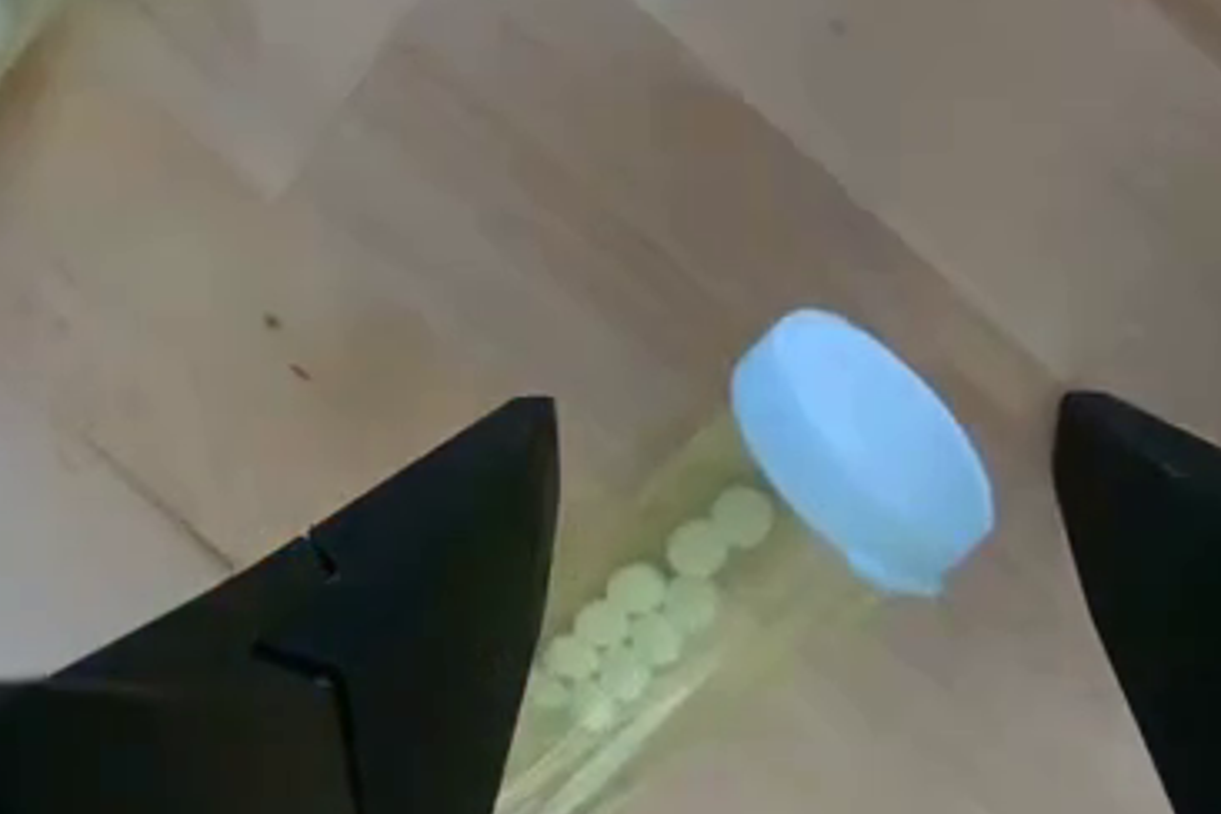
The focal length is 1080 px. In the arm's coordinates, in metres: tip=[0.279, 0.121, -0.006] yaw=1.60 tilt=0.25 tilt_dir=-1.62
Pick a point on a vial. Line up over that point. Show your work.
Vial: at (725, 575)
Going straight down, the gripper lands at: (838, 448)
Error right in the image ≈ -0.011 m
Error up in the image ≈ -0.017 m
Image right, in the arm's axes = (cos(yaw), sin(yaw)) = (cos(1.60), sin(1.60)) = (-0.029, 1.000)
Image up, in the arm's axes = (-sin(yaw), cos(yaw)) = (-1.000, -0.029)
Move = error right × image right + error up × image up = -0.011 × (-0.029, 1.000) + (-0.017) × (-1.000, -0.029) = (0.017, -0.011) m
Target = tip + move = (0.279, 0.121) + (0.017, -0.011) = (0.296, 0.110) m
Length of the move = √(0.017² + (-0.011)²) = 0.02025 m
Lined up before moving (within 0.02 m)? 0.02025 ≥ 0.02, so no
